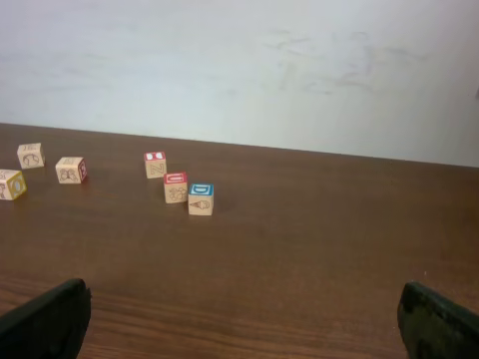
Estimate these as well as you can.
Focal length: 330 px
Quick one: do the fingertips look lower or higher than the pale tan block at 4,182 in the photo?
Lower

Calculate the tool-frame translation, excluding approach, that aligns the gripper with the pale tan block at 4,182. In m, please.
Left: 0.312 m and down: 0.107 m

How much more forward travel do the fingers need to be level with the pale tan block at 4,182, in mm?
303 mm

